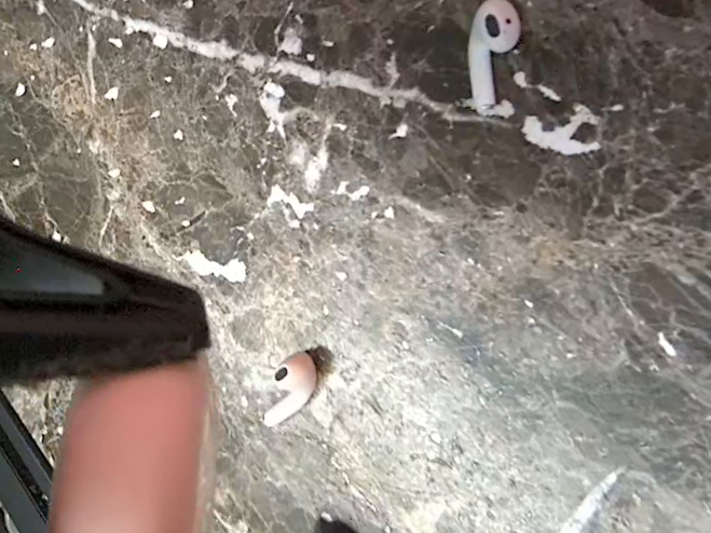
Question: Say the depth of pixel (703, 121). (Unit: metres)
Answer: Pixel (703, 121) sits about 0.228 m away.

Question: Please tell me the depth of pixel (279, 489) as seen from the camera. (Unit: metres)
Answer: Depth: 0.294 m.

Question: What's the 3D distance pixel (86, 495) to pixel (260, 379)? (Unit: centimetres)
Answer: Best guess: 19.9 cm.

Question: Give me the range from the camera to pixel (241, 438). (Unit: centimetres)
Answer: It's about 30.1 cm away.

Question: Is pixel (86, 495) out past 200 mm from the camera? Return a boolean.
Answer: false

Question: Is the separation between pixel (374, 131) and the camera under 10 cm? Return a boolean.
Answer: false

